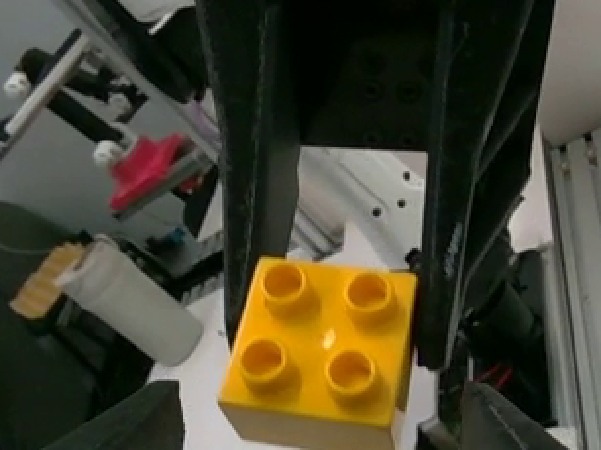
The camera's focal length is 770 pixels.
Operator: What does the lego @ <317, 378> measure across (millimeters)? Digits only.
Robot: 31
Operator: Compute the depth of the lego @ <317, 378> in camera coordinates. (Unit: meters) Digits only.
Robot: 0.136
